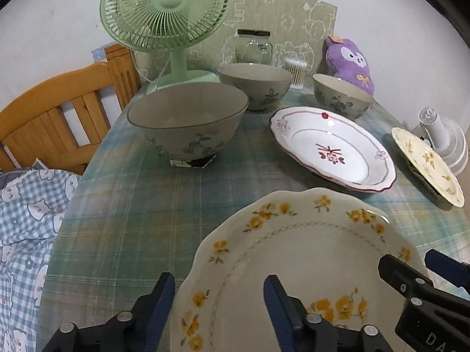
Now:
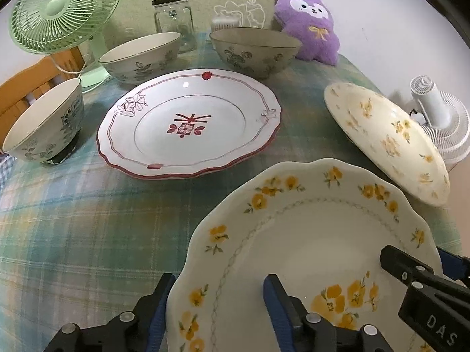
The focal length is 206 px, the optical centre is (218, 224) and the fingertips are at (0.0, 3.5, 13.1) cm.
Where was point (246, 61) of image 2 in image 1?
[346, 108]
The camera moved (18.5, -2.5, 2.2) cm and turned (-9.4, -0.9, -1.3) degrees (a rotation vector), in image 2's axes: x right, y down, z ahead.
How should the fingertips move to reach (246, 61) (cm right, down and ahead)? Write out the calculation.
Match in image 1: (346, 108)
Lens distortion: too large to triangulate
Depth by eye: about 19.0 cm
Right of the camera: about 3.4 cm
Down from the camera: about -19.8 cm
Offset = (right, down, depth) - fingertips = (3.4, -19.8, 19.0) - (0.0, 3.5, 13.1) = (3.4, -23.3, 5.9) cm
Would closing now pinch that exact spot? no
